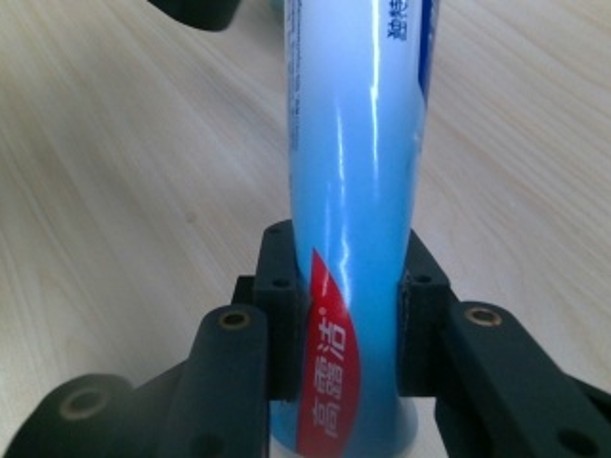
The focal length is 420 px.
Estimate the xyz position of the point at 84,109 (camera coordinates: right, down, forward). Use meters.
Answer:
(-0.139, -0.075, 0.259)

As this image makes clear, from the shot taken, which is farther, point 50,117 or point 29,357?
point 50,117

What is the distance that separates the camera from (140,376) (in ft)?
0.612

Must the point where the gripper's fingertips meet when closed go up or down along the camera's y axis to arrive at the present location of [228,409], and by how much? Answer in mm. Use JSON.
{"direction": "down", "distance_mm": 16}

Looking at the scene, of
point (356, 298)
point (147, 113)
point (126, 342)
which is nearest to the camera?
point (356, 298)

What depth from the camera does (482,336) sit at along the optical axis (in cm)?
6.7

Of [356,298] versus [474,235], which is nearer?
[356,298]

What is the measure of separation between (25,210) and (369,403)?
0.763ft

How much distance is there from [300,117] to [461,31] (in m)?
0.224

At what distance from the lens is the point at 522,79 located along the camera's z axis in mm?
233

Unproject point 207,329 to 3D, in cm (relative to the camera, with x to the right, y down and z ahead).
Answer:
(-1.6, 1.7, 6.8)

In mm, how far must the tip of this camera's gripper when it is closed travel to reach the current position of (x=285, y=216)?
103

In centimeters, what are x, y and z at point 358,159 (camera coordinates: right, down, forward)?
(0.9, -1.2, 7.3)

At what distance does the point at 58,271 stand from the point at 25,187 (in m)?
0.063

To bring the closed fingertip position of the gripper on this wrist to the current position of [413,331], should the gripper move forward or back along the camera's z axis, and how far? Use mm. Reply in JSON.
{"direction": "back", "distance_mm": 35}

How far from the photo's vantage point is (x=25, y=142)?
0.828 ft

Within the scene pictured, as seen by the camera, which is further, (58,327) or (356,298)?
(58,327)

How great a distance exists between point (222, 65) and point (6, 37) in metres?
0.173

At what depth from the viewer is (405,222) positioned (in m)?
0.078

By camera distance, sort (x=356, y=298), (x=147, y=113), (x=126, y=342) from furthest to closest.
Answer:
(x=147, y=113) > (x=126, y=342) > (x=356, y=298)

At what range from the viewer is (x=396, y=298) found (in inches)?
3.08

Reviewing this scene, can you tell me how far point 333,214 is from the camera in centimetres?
7.6

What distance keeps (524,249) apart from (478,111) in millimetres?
81

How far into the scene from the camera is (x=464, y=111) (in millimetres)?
228

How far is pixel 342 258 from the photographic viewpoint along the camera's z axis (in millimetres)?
76

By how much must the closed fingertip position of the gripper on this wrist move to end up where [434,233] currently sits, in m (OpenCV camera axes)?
(0.055, -0.004, 0.088)

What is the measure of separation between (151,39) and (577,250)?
28.2cm
